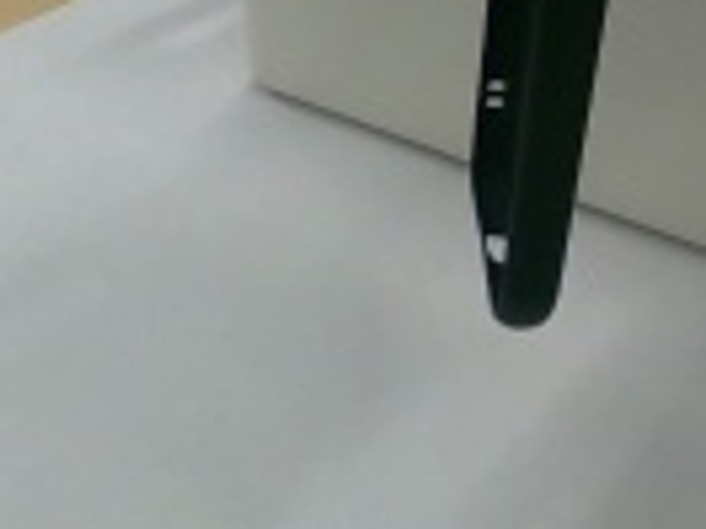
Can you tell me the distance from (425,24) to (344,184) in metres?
0.06

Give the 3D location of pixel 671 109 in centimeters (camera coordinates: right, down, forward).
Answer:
(9.7, -4.9, 36.9)

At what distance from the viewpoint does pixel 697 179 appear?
0.38 m

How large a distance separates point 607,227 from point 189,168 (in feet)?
0.49

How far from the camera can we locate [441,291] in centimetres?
37.2

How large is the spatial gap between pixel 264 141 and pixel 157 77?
7.2 centimetres

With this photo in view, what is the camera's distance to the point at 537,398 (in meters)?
0.33

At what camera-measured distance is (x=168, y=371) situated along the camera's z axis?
332mm

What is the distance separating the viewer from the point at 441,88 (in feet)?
1.36

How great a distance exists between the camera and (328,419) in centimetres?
32.0

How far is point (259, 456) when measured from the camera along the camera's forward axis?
307 millimetres

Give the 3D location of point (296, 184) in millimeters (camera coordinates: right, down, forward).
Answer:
(-21, -30, 421)

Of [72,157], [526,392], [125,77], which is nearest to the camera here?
[526,392]

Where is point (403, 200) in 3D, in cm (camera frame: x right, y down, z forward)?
(1.7, -2.3, 41.7)

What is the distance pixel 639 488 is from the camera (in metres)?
0.31

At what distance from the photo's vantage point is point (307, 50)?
44.1 cm

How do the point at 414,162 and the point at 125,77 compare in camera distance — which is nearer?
the point at 414,162

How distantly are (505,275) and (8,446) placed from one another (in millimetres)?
154

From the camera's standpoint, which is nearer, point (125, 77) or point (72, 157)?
point (72, 157)

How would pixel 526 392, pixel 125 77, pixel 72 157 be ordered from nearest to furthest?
1. pixel 526 392
2. pixel 72 157
3. pixel 125 77

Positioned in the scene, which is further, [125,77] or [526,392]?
[125,77]

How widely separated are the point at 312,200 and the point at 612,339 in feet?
0.38
